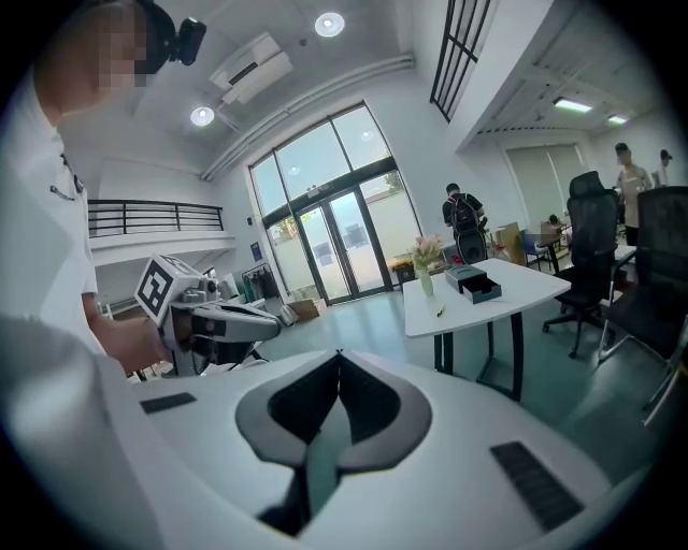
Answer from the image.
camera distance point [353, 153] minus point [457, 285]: 8.2 feet.
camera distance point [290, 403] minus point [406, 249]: -10.8 feet.
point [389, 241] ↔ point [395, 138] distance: 7.2 feet.
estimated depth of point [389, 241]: 11.1 feet.
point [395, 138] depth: 8.8 feet.
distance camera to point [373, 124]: 9.6 feet.
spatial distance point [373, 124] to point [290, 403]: 14.9 feet.
